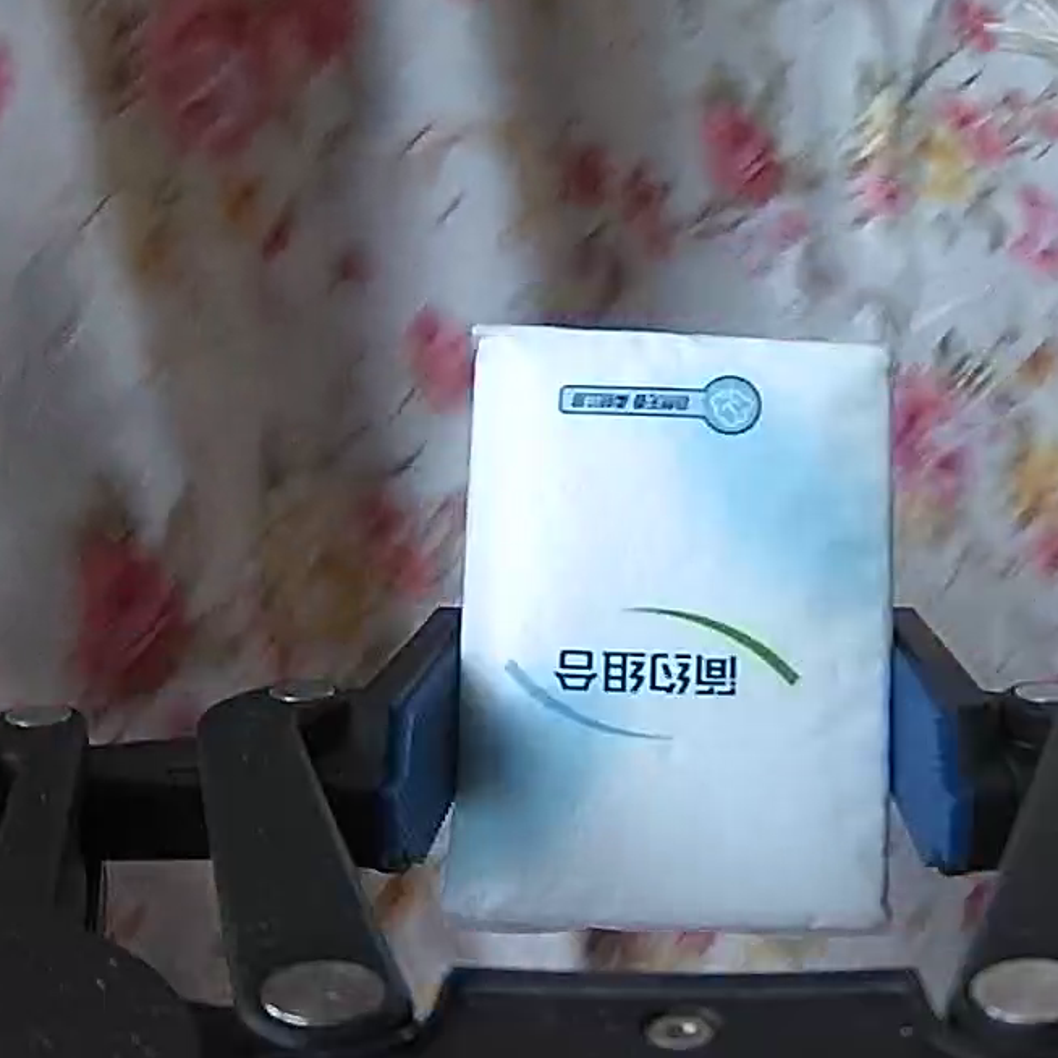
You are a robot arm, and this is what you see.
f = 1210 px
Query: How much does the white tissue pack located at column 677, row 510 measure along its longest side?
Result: 2.5 inches
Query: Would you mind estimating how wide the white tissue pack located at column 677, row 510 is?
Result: 1.7 inches
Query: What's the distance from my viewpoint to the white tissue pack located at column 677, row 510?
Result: 4.9 inches
